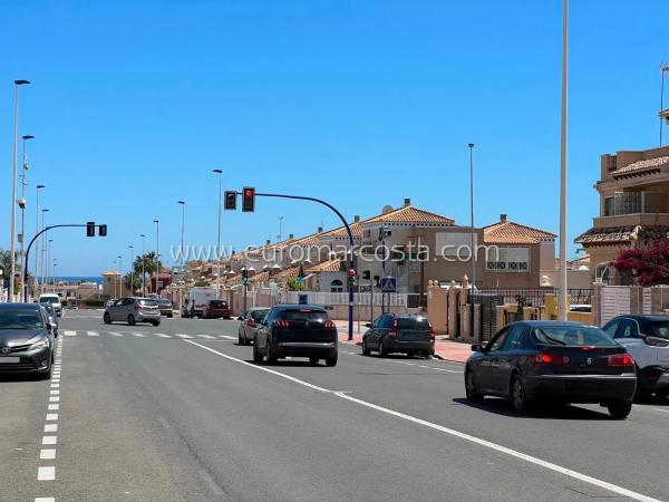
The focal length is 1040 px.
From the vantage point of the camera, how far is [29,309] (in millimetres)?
22688

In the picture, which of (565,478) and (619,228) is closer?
(565,478)

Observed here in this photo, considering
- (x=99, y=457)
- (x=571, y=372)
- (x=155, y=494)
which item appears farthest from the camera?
(x=571, y=372)

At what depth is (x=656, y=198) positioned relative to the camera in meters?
49.4

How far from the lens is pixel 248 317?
41812 millimetres

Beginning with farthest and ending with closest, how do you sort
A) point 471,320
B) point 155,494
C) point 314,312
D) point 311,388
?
point 471,320
point 314,312
point 311,388
point 155,494

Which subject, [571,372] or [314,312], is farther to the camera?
[314,312]

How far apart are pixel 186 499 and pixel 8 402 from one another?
31.2 ft

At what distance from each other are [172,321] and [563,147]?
45.0 meters

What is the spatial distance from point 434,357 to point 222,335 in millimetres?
15715

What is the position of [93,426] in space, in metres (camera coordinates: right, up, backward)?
(-3.26, -2.38, -14.11)

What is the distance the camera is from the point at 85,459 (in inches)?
440

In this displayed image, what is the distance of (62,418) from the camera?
14969mm

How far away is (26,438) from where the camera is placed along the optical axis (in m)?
12.8

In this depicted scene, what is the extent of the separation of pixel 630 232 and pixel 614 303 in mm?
13757

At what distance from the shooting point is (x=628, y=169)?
50.1 m

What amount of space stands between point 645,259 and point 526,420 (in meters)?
26.6

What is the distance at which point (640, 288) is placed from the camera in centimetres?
3353

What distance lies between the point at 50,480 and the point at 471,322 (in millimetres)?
38325

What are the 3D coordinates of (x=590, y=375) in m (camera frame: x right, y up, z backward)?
(3.88, -1.88, -15.80)

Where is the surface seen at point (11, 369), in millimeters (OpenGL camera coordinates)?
(-6493, -2388, -20984)

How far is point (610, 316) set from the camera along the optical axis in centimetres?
3522

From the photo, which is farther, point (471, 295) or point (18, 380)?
point (471, 295)
